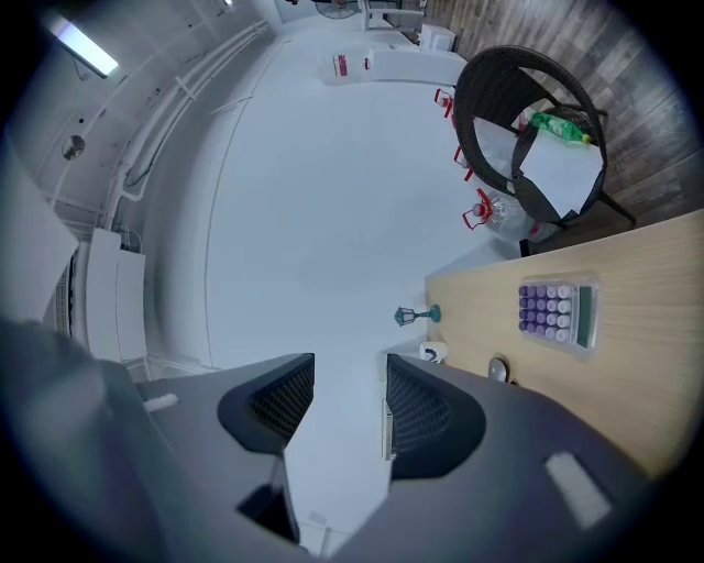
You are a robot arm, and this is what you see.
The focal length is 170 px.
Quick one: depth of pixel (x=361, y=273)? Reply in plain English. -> The camera sees pixel (x=361, y=273) at a depth of 80.7 cm.
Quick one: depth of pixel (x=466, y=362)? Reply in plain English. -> The camera sees pixel (x=466, y=362) at a depth of 40.3 cm.
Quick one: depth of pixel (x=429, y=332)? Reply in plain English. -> The camera sees pixel (x=429, y=332) at a depth of 73.5 cm.
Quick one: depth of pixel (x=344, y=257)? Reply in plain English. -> The camera sees pixel (x=344, y=257) at a depth of 81.9 cm.
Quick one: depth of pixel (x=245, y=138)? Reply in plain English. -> The camera sees pixel (x=245, y=138) at a depth of 96.5 cm.
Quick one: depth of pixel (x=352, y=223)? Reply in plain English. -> The camera sees pixel (x=352, y=223) at a depth of 82.7 cm.
